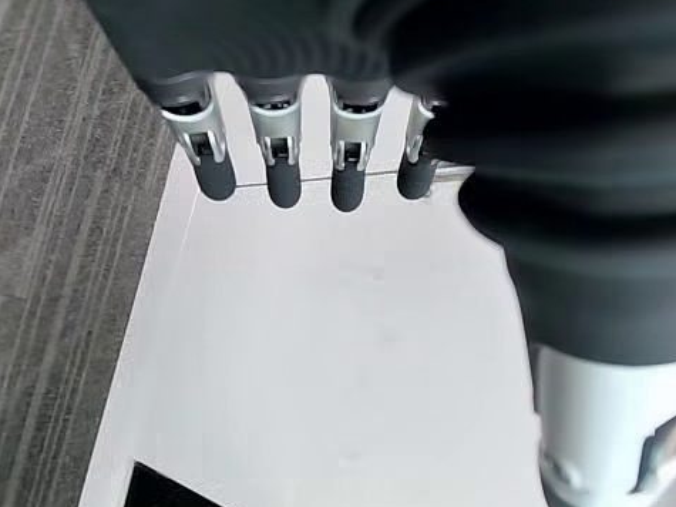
the spot at pixel (124, 101) vs the spot at pixel (611, 497), which is further away
The spot at pixel (124, 101).
the spot at pixel (24, 208) vs the spot at pixel (474, 457), which is further away
The spot at pixel (24, 208).
the spot at pixel (56, 264) vs the spot at pixel (456, 247), which is further away
The spot at pixel (56, 264).
